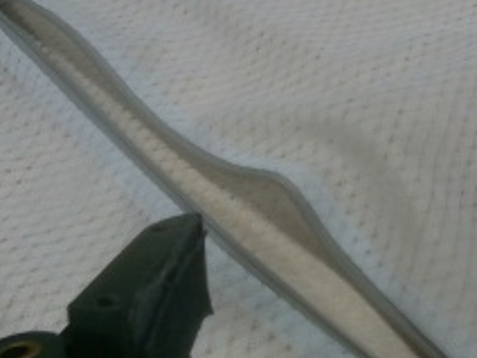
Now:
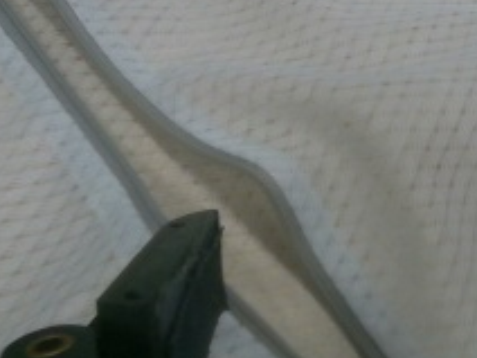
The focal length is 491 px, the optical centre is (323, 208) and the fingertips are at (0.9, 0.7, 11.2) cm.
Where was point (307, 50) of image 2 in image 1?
[308, 83]
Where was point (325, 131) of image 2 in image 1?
[328, 141]
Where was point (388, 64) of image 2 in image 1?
[374, 82]
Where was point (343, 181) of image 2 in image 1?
[348, 176]
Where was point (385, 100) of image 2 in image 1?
[373, 111]
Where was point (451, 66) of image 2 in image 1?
[425, 75]
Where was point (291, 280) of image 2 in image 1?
[317, 262]
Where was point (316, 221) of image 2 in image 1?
[329, 211]
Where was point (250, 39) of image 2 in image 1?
[262, 82]
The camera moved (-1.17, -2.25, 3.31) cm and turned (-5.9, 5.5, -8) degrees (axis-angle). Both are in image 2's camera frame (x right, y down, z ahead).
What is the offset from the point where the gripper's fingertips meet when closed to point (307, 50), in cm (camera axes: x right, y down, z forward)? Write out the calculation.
Same point in image 1: (308, 83)
Lens distortion: small
Corrected for the turn = (308, 83) rotated by (5.9, -5.5, 8) degrees = (281, 22)
Parallax in y = 22 - 50 = -28 px
Pixels from centre = 22 - 208 = -186 px
Depth = (focal length · move down - pixels from centre · move ahead) / parallax = (491 · (-2.25) - (-186) · 3.31) / (-28) = (-1104.75 - (-615.66)) / (-28) = -489.09 / (-28) = 17.5 cm
Right of the camera = (x - centre x) · depth / focal length = (307 - 323) · 17.5 / 491 = -0.6 cm
Down from the camera = (y - centre y) · depth / focal length = (50 - 208) · 17.5 / 491 = -5.6 cm
Offset = (right, down, depth) - fingertips = (-0.6, -5.6, 17.5) - (0.9, 0.7, 11.2) = (-1.5, -6.3, 6.3) cm
Between the fingers? no
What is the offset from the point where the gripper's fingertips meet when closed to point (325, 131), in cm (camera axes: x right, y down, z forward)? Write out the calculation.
Same point in image 1: (328, 141)
Lens distortion: small
Corrected for the turn = (328, 141) rotated by (5.9, -5.5, 8) degrees = (294, 87)
Parallax in y = 87 - 131 = -44 px
Pixels from centre = 87 - 208 = -121 px
Depth = (focal length · move down - pixels from centre · move ahead) / parallax = (491 · (-2.25) - (-121) · 3.31) / (-44) = (-1104.75 - (-400.51)) / (-44) = -704.24 / (-44) = 16.0 cm
Right of the camera = (x - centre x) · depth / focal length = (325 - 323) · 16.0 / 491 = 0.1 cm
Down from the camera = (y - centre y) · depth / focal length = (131 - 208) · 16.0 / 491 = -2.5 cm
Offset = (right, down, depth) - fingertips = (0.1, -2.5, 16.0) - (0.9, 0.7, 11.2) = (-0.8, -3.2, 4.8) cm
Between the fingers? no
